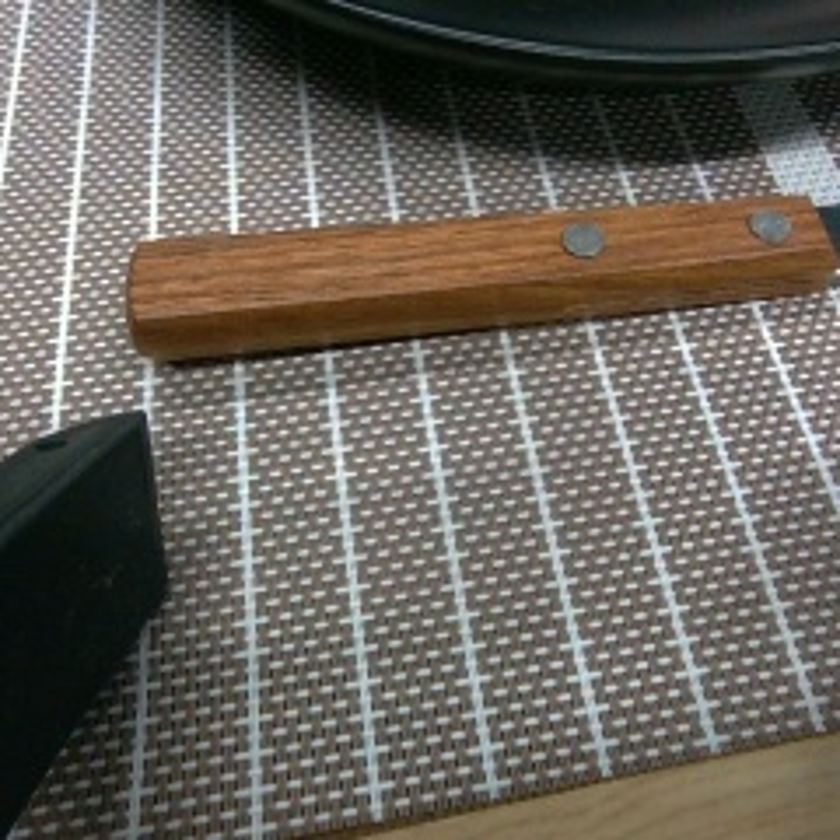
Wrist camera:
- the wooden handle near (x=232, y=295) grasp width: 0.015 meters
- length of the wooden handle near (x=232, y=295): 0.096 meters
- the black plate distance from viewpoint: 0.115 meters
